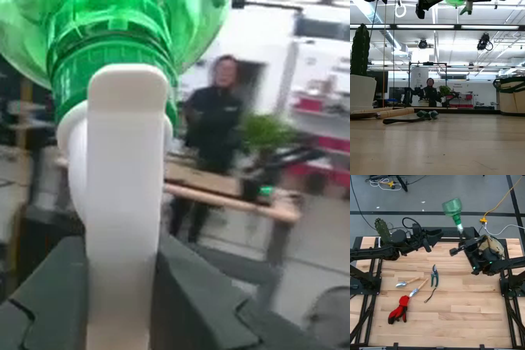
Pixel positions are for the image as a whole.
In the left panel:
Which is the far one, pixel <59, 226> or pixel <328, 83>? pixel <328, 83>
Which is the far one, pixel <139, 252> or pixel <30, 171>? pixel <30, 171>
Which is the far one, pixel <316, 319> or pixel <340, 192>? pixel <340, 192>
depth of pixel <299, 257>
Report lengths in meters. 4.57 metres
How far is pixel <316, 319> located from pixel <139, 252> (meters)? 2.71 metres
